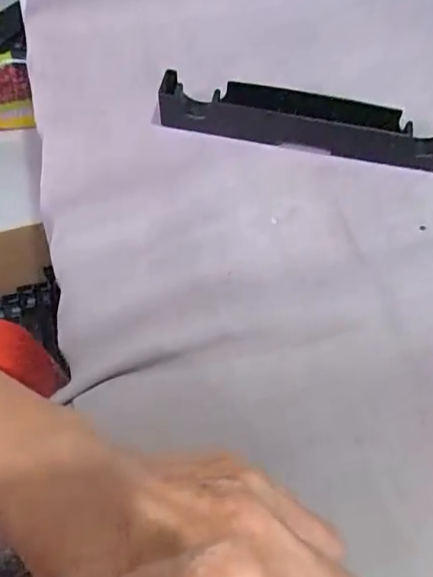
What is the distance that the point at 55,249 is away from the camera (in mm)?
334

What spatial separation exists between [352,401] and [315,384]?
0.82 inches

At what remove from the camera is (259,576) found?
0.176 m

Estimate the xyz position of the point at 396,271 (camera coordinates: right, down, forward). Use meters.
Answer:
(0.106, -0.010, 0.321)

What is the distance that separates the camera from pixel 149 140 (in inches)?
14.69

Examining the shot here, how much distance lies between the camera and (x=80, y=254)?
0.333 metres

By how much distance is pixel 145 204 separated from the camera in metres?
0.345

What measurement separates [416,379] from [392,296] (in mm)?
48

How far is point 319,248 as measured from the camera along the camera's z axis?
0.327 m

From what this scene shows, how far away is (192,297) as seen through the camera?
1.003 ft

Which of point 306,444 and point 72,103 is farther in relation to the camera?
point 72,103

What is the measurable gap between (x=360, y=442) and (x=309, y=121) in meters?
0.204

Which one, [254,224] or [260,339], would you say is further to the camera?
[254,224]

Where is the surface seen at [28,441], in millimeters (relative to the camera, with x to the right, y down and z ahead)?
(-70, 57, 205)

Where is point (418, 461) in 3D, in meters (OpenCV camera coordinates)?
(0.100, 0.086, 0.274)

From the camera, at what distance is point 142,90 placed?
1.291 ft

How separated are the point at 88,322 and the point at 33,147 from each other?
0.909 metres

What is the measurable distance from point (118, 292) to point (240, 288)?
0.232 ft

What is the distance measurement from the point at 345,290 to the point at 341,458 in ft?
0.302

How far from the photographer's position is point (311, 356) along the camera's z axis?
11.64 inches

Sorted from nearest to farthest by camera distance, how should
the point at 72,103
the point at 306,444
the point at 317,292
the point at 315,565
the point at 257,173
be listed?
the point at 315,565
the point at 306,444
the point at 317,292
the point at 257,173
the point at 72,103

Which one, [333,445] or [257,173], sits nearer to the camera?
[333,445]

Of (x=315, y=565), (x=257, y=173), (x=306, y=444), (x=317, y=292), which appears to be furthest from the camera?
(x=257, y=173)
